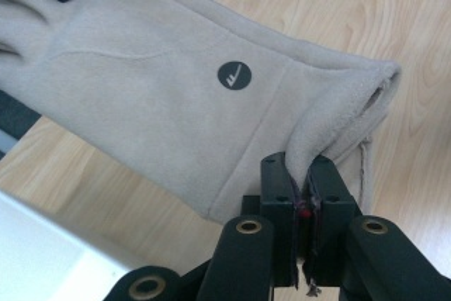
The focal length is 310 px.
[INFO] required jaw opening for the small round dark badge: 1.7 cm.
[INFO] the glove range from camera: 16.1 cm.
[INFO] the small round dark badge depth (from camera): 16.5 cm.
